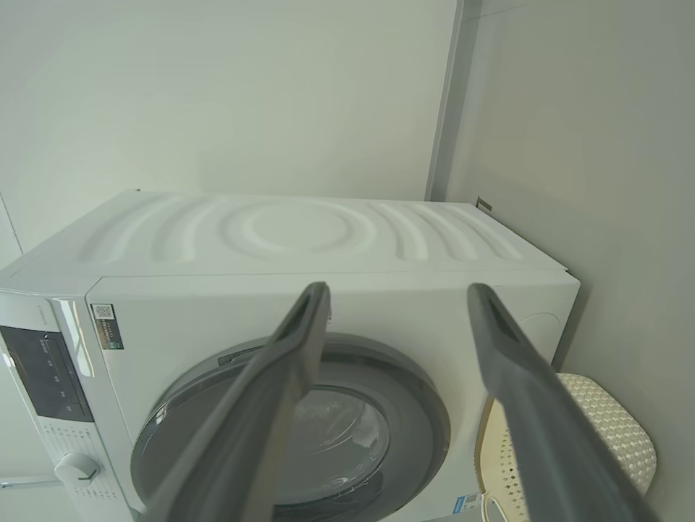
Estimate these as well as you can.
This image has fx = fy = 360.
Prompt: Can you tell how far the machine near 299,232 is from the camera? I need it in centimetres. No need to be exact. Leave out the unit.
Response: 53

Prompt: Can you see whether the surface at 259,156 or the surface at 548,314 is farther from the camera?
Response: surface at 259,156

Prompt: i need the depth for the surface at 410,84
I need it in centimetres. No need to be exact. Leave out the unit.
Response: 79

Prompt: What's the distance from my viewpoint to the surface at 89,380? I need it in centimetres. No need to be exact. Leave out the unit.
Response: 41

